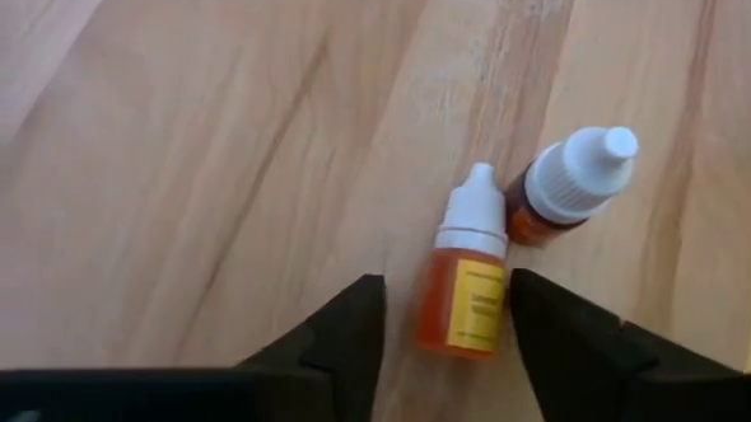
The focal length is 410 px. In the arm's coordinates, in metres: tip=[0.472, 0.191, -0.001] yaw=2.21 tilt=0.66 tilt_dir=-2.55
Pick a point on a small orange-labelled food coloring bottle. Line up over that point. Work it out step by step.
Small orange-labelled food coloring bottle: at (462, 286)
Where the gripper would land: (449, 284)
Offset right in the picture ≈ 0.001 m
Offset up in the picture ≈ -0.002 m
Picture right, in the arm's axes = (cos(yaw), sin(yaw)) = (cos(2.21), sin(2.21)) = (-0.597, 0.803)
Picture up, in the arm's axes = (-sin(yaw), cos(yaw)) = (-0.803, -0.597)
Move = offset right · picture right + offset up · picture up = 0.001 · (-0.597, 0.803) + (-0.002) · (-0.803, -0.597) = (0.001, 0.002) m
Goal = tip + move = (0.472, 0.191) + (0.001, 0.002) = (0.473, 0.193) m
Length of the move = √(0.001² + 0.002²) = 0.002 m
Lined up before moving (within 0.02 m)? 0.002 < 0.02, so yes
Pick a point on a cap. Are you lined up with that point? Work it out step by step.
Cap: at (471, 230)
Where the gripper would land: (449, 284)
Offset right in the picture ≈ 0.003 m
Offset up in the picture ≈ 0.011 m
Picture right, in the arm's axes = (cos(yaw), sin(yaw)) = (cos(2.21), sin(2.21)) = (-0.597, 0.803)
Picture up, in the arm's axes = (-sin(yaw), cos(yaw)) = (-0.803, -0.597)
Move = offset right · picture right + offset up · picture up = 0.003 · (-0.597, 0.803) + 0.011 · (-0.803, -0.597) = (-0.011, -0.004) m
Goal = tip + move = (0.472, 0.191) + (-0.011, -0.004) = (0.461, 0.187) m
Length of the move = √((-0.011)² + (-0.004)²) = 0.012 m
Lined up (within 0.02 m)? 0.012 < 0.02, so yes
